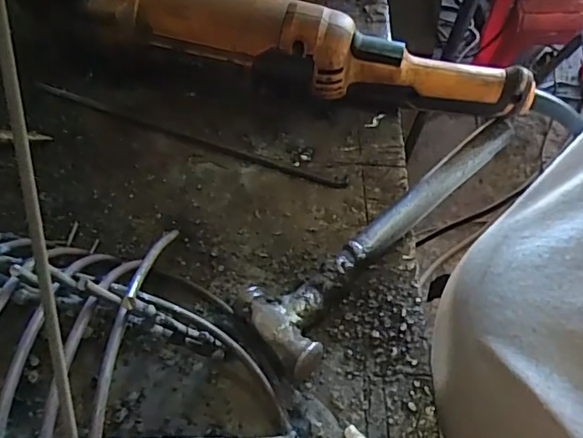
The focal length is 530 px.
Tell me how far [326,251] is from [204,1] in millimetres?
189

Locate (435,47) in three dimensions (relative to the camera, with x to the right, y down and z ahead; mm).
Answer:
(413, -492, 1529)

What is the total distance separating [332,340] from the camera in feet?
1.116

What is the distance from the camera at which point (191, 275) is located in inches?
14.06

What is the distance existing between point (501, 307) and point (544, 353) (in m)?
0.035

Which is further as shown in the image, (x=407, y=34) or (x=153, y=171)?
(x=407, y=34)

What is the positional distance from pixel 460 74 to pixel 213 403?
0.275 m

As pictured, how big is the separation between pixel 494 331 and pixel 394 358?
79mm

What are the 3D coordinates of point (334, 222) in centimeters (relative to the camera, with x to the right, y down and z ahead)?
(3.0, 0.2, 37.4)

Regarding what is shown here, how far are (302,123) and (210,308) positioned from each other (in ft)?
0.506

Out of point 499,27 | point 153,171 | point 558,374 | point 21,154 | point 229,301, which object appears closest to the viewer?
point 21,154

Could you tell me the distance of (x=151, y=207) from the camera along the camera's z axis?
0.380 metres

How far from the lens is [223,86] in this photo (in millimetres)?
413

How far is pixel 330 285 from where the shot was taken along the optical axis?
0.327m

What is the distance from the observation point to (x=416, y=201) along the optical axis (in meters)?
0.355

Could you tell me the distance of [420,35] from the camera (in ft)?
5.001

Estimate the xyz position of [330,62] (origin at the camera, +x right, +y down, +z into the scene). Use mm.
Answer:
(26, -106, 360)

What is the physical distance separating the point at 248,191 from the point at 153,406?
156 millimetres

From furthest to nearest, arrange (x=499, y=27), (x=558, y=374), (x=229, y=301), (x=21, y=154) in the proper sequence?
(x=499, y=27) → (x=229, y=301) → (x=558, y=374) → (x=21, y=154)

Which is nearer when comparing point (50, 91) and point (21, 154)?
point (21, 154)

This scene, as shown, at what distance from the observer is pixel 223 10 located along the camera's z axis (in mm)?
361

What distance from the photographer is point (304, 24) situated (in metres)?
0.356
